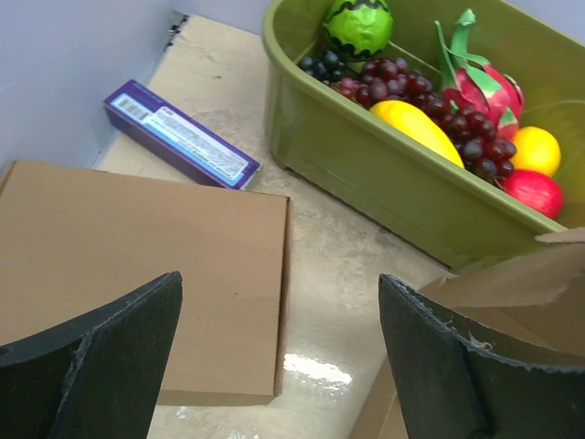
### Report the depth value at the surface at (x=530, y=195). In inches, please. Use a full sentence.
The depth at the surface at (x=530, y=195) is 15 in.

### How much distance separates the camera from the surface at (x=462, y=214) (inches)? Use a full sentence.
Looking through the camera, the surface at (x=462, y=214) is about 13 in away.

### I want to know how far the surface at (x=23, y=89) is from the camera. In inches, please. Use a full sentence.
The camera is separated from the surface at (x=23, y=89) by 12 in.

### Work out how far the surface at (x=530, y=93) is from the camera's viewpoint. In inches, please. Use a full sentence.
The range from the camera to the surface at (x=530, y=93) is 18 in.

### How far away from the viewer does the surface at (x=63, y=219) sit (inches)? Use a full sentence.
The distance from the camera to the surface at (x=63, y=219) is 12 in.

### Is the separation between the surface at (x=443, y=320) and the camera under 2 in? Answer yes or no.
no

